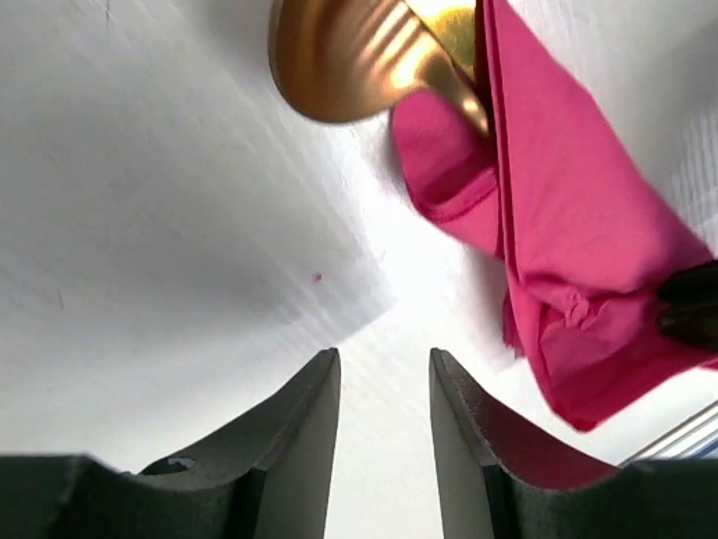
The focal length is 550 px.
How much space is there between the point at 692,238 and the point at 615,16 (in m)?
0.087

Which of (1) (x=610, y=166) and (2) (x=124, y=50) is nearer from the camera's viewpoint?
(2) (x=124, y=50)

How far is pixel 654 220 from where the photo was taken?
172 millimetres

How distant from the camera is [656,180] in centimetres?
18.2

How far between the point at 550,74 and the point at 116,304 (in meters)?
0.117

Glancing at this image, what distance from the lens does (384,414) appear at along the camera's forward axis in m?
0.206

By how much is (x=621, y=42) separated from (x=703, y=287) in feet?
0.310

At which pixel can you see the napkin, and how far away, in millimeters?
[580, 261], 170 millimeters

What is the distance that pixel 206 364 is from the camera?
0.156 m

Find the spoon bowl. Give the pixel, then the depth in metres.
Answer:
[344, 38], 0.110 metres

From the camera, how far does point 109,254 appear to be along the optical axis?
0.123m

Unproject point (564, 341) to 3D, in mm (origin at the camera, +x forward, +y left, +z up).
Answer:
(192, -71, -25)

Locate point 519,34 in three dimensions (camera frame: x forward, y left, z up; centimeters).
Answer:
(12.5, -3.5, 5.2)

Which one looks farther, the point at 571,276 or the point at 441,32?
the point at 571,276

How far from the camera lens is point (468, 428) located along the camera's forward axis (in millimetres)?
89

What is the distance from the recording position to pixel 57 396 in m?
0.145

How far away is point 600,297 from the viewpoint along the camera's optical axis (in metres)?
0.188

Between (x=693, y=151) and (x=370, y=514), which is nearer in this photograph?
(x=693, y=151)

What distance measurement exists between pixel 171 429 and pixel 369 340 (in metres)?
0.066
